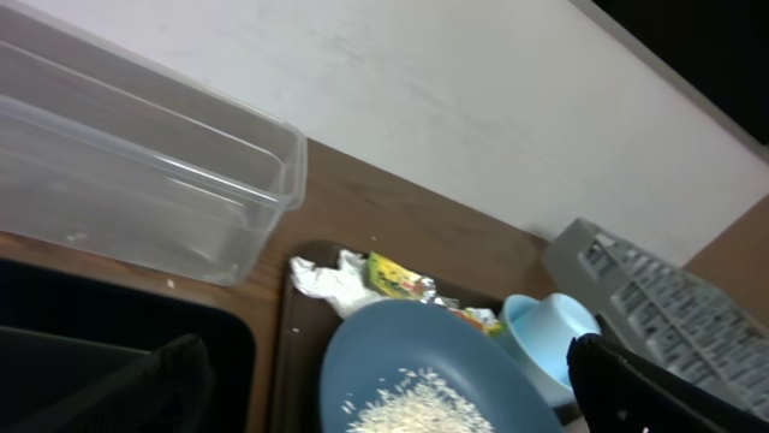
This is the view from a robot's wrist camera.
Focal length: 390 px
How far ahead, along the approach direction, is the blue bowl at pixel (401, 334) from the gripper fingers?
Roughly 0.168 metres
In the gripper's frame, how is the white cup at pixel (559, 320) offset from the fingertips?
0.163 metres to the right, 0.177 metres down and 0.217 metres forward
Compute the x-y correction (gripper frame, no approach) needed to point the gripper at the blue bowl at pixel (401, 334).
0.012 metres to the right and 0.149 metres down
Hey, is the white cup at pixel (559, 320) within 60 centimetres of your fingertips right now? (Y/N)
Y
